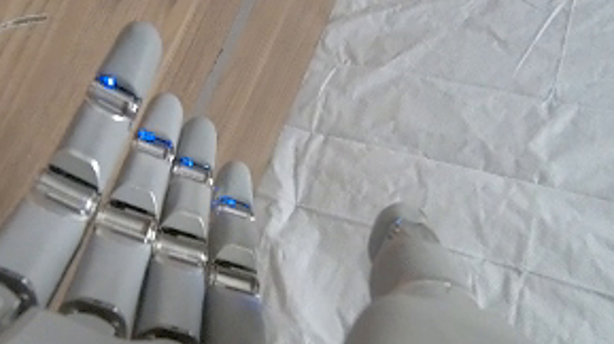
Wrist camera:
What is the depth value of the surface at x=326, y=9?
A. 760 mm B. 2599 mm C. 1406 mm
A.
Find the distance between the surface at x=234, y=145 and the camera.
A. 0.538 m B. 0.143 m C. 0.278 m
A.
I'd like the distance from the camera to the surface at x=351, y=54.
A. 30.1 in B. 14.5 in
A.
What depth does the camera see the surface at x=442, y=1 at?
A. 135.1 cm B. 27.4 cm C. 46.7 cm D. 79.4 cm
D.
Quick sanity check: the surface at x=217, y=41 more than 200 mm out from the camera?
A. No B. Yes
B.
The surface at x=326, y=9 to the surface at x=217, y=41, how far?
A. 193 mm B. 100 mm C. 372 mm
C.
